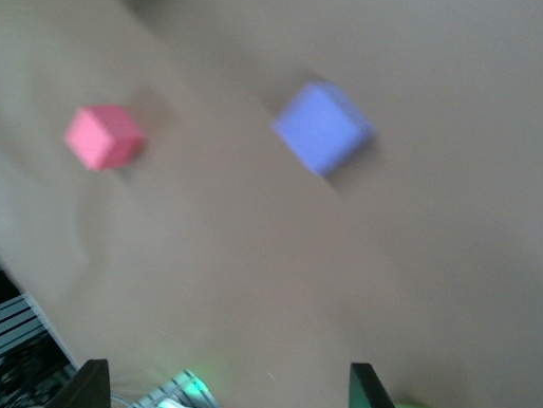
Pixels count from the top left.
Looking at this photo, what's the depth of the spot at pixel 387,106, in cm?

41.3 cm

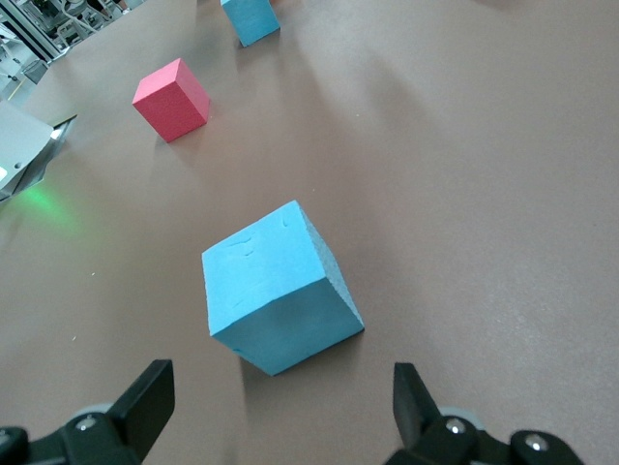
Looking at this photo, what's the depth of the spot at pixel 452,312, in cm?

19.7 cm

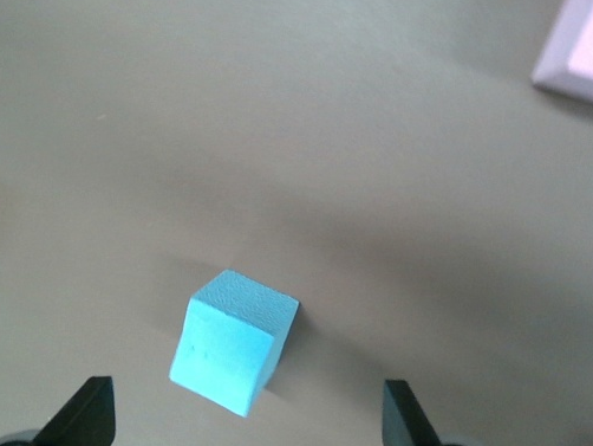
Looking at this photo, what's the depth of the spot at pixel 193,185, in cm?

33.0 cm

